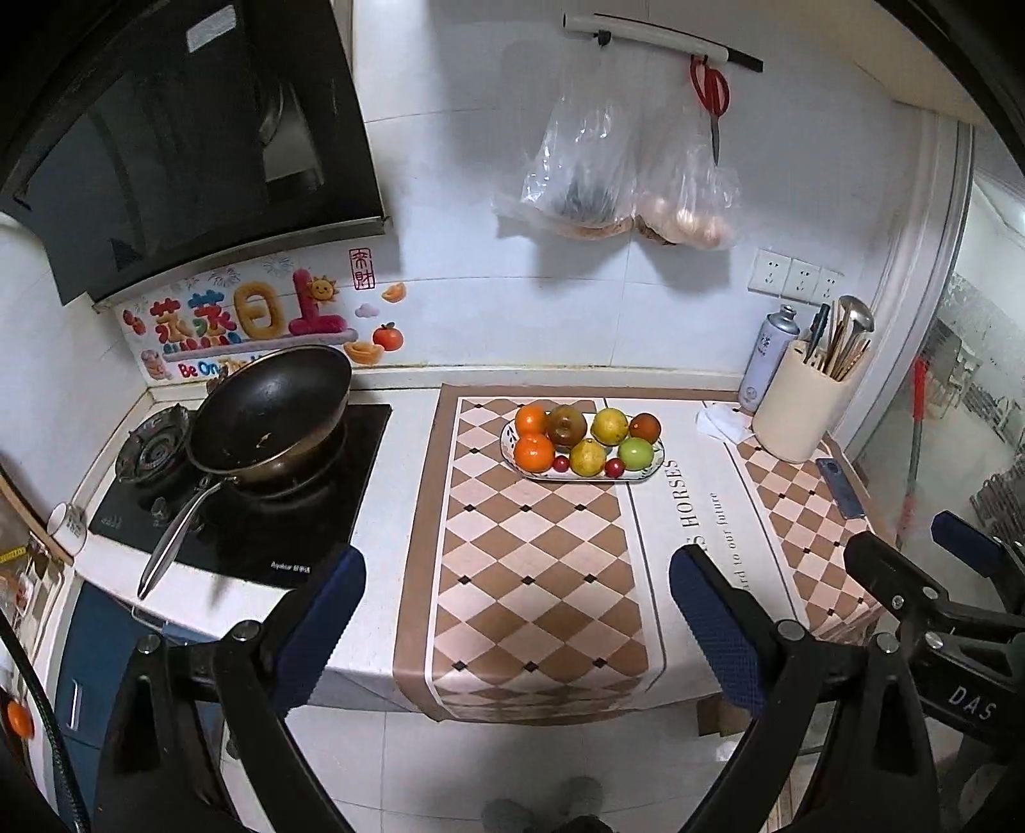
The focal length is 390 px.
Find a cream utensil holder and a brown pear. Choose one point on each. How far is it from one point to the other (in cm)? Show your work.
Cream utensil holder: pixel (800, 410), depth ≈ 57.7 cm
Brown pear: pixel (565, 425), depth ≈ 58.3 cm
Offset in the image plane ≈ 44.4 cm
Depth offset = 58.3 - 57.7 = 0.6 cm
Distance = √(offset in the image plane² + depth offset²) = √(44.4² + 0.6²) = 44.4 cm
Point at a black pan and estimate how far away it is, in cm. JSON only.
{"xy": [269, 413], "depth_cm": 61.6}
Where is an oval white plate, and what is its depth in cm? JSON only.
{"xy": [653, 466], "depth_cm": 61.3}
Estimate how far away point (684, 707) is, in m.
0.940
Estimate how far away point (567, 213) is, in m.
0.461
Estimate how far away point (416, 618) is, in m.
0.445
